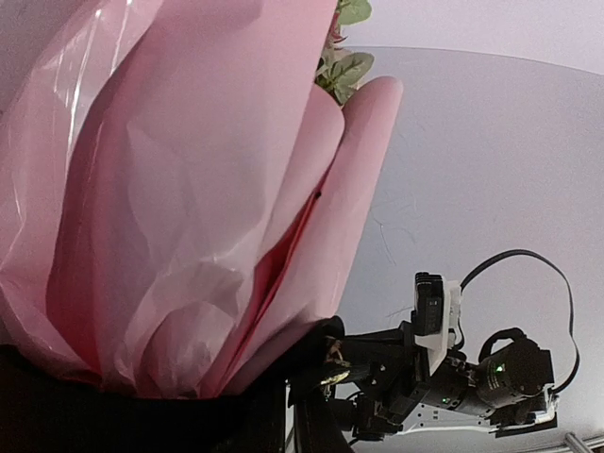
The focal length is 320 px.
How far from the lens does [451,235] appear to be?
2.147ft

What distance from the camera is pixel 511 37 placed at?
54.4 centimetres

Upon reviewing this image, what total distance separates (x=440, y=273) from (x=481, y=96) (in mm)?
438

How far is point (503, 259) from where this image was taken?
2.038 feet

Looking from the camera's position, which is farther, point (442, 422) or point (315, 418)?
point (442, 422)

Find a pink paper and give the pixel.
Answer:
(189, 189)

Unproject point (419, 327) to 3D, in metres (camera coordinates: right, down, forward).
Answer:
(0.111, 0.094, 0.259)

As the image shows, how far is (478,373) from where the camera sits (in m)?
0.257

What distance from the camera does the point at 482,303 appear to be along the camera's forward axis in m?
0.629

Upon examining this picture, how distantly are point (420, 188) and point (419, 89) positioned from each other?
0.803 feet

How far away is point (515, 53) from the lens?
1.971 ft

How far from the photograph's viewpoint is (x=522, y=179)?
61.7cm

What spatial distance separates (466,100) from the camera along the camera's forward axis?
66.0cm

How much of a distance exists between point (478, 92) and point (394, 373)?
27.23 inches

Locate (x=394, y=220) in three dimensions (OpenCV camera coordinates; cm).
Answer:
(22.2, 0.0, 68.4)

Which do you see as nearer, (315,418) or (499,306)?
(315,418)

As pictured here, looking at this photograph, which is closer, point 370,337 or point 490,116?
point 370,337

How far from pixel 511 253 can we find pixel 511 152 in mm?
236
